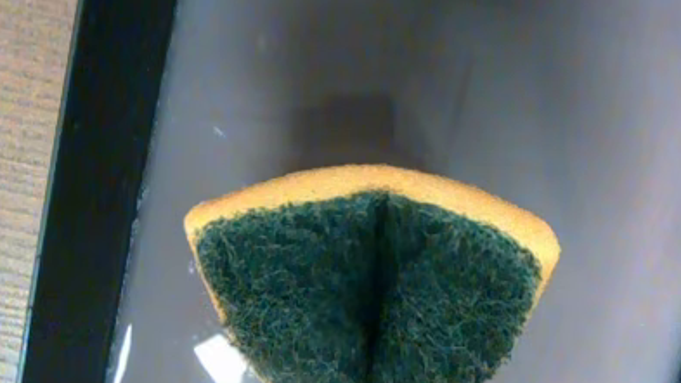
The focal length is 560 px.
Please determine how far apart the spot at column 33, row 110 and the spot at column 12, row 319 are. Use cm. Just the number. 6.2
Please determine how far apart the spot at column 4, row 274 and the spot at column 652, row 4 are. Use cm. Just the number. 20.5
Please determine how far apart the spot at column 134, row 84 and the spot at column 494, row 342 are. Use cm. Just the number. 11.2
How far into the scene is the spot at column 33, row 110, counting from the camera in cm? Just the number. 16.5
